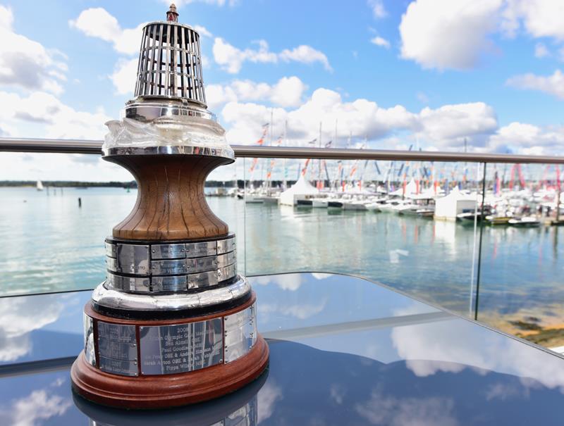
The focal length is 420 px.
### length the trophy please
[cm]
51.6 cm.

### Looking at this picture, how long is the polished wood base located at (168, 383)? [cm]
22.9 cm.

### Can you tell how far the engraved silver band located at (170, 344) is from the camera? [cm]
51.5 cm.

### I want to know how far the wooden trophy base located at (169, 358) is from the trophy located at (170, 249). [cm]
13.4 cm.

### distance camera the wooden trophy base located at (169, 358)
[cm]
51.7 cm.

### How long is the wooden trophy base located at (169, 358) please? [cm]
24.4 cm.

